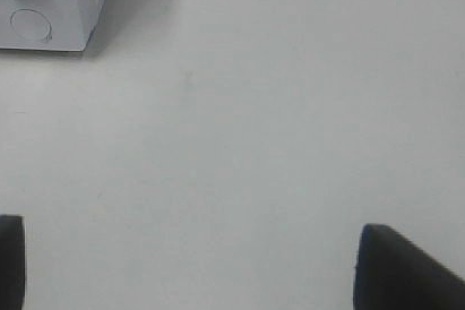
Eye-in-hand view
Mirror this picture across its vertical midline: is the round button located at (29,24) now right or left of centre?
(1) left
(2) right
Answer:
2
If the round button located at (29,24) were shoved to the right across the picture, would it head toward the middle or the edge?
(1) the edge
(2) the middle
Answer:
2
